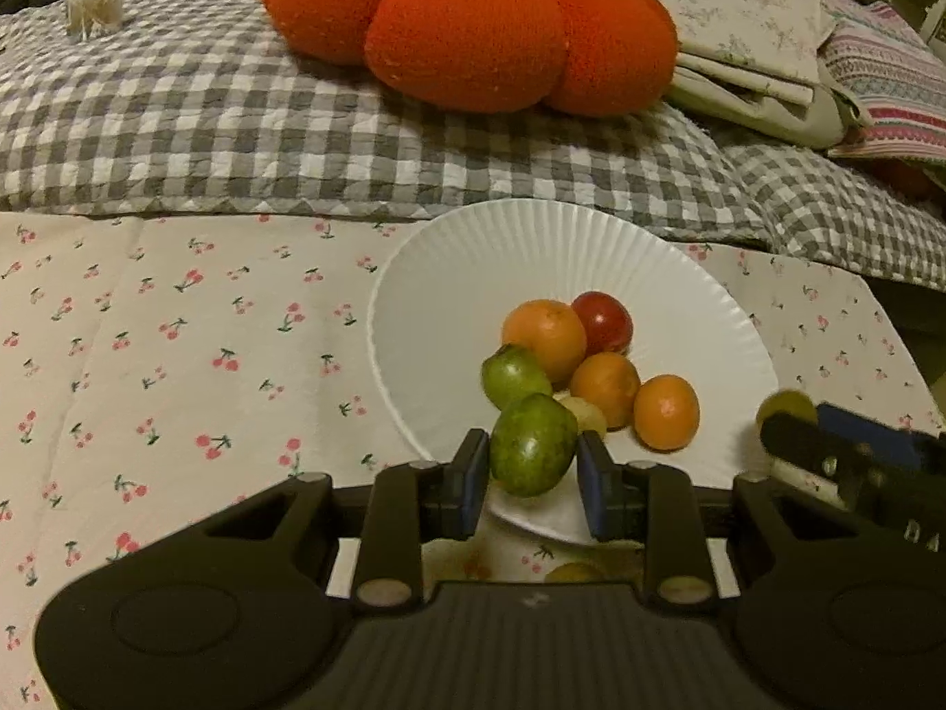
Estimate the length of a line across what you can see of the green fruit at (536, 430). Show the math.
Actual span ≈ 3.3 cm
Endpoints: (515, 496), (549, 394)
Span in the image = √((549 − 515)² + (496 − 394)²) = 108 px
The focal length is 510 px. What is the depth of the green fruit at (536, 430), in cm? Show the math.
Distance = focal length × actual span / span in the image = 510 × 3.3 / 108 = 15.6 cm
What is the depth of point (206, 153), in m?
0.264
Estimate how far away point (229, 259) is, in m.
0.265
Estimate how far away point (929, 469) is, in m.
0.154
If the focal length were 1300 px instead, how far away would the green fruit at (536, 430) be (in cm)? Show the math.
Distance = focal length × actual span / span in the image = 1300 × 3.3 / 108 = 39.7 cm
